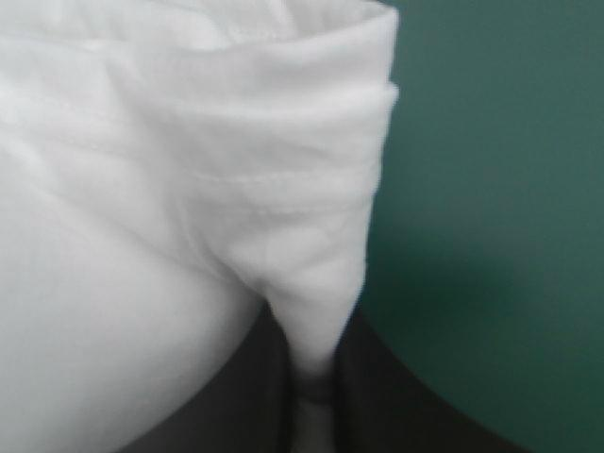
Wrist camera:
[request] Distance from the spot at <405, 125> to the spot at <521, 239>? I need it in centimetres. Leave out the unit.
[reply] 4.4
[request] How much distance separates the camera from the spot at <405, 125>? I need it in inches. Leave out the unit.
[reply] 5.0
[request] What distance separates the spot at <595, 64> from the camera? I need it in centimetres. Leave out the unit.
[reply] 12.2
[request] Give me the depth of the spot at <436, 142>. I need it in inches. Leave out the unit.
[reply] 5.0
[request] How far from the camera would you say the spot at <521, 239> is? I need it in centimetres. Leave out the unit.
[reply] 12.8
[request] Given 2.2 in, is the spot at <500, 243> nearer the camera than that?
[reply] no
